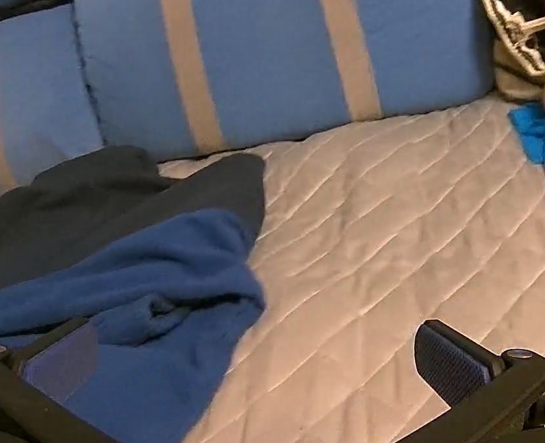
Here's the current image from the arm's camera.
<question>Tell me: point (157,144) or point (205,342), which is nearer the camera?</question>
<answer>Point (205,342).</answer>
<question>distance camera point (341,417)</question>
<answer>29.2 cm.</answer>
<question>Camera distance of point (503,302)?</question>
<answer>32.5 cm.</answer>
